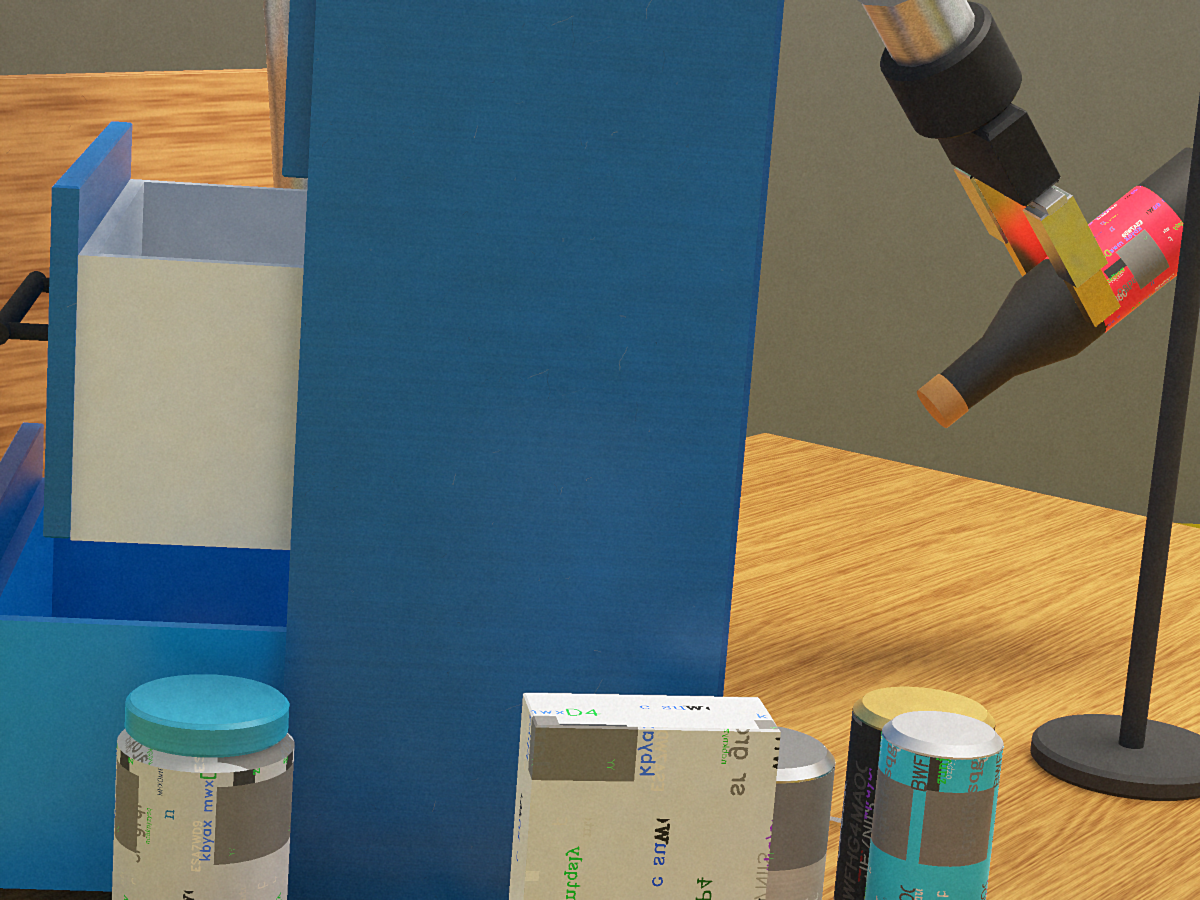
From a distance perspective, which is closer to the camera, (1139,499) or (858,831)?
(858,831)

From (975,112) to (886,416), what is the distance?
323.8cm

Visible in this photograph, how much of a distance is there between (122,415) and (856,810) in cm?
38.0

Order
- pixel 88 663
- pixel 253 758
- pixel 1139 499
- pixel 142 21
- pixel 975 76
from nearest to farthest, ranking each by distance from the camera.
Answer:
pixel 253 758, pixel 88 663, pixel 975 76, pixel 142 21, pixel 1139 499

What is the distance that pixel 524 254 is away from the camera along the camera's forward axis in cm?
112.4

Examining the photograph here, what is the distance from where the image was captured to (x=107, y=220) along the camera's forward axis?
1224mm

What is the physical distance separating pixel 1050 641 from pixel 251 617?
23.00 inches

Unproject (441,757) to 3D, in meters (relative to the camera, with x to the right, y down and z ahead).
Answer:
(-0.073, 0.143, 1.174)

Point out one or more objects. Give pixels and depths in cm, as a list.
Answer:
- bottle (1050, 307): 156.9 cm

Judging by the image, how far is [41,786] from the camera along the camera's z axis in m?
1.171

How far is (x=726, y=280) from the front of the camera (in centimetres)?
113.5

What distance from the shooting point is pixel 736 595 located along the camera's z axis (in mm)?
1780

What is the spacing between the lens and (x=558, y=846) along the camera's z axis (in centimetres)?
95.0

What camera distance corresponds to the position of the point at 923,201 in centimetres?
461.0

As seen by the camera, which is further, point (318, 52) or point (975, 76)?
point (975, 76)

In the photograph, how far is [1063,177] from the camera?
4632 millimetres

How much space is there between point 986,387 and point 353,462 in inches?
22.40

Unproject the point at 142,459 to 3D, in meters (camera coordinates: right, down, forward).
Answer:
(-0.206, 0.004, 1.141)
